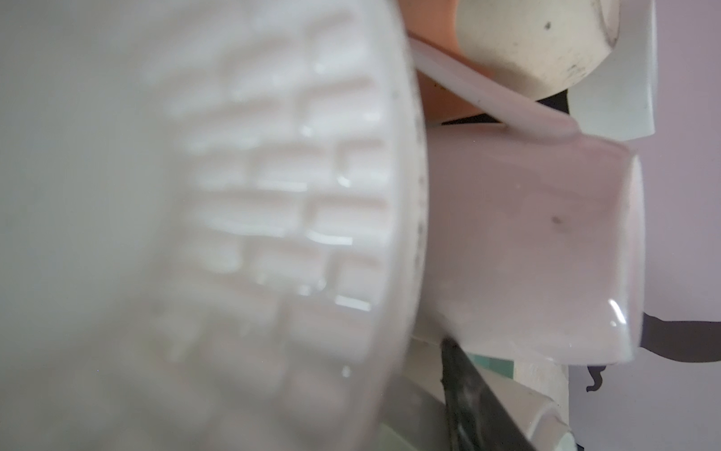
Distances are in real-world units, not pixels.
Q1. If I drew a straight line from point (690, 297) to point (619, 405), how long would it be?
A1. 204 mm

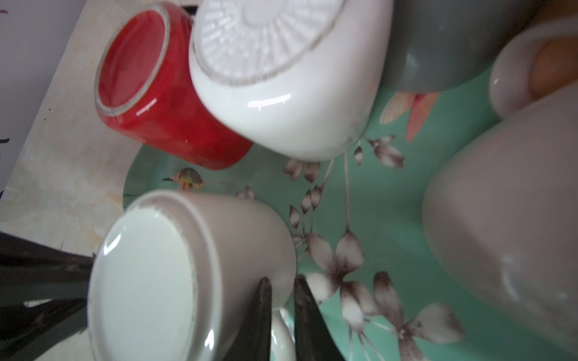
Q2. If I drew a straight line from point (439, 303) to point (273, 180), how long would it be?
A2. 124 mm

